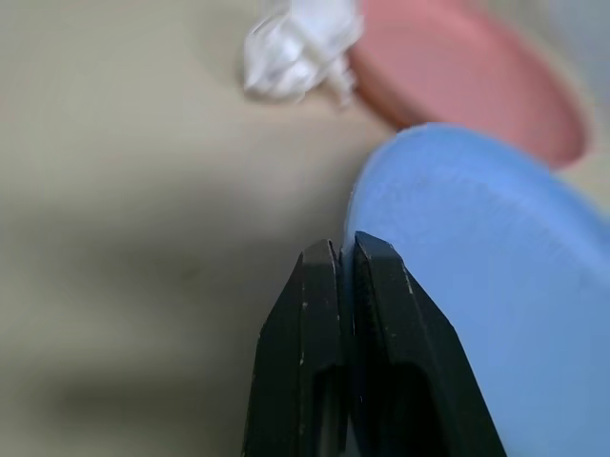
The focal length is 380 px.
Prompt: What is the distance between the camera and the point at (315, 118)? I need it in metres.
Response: 0.195

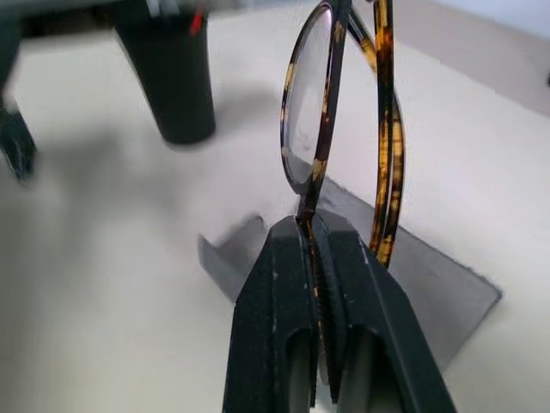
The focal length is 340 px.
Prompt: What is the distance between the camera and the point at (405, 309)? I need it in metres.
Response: 0.062

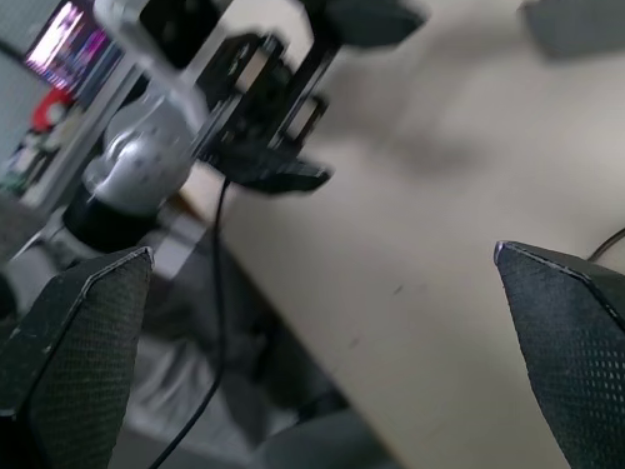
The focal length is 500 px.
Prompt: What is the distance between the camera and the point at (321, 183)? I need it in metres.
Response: 0.195

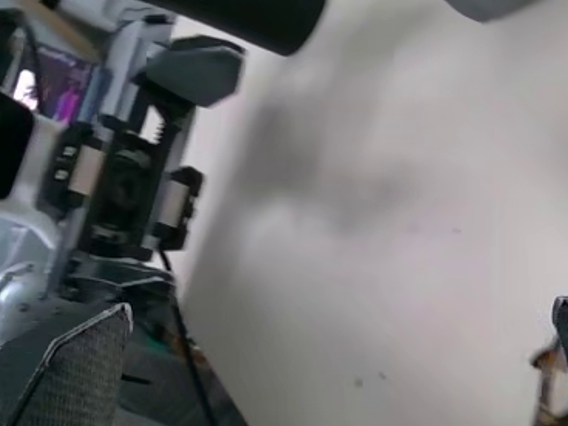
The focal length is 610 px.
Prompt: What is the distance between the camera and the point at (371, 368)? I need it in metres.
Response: 0.237

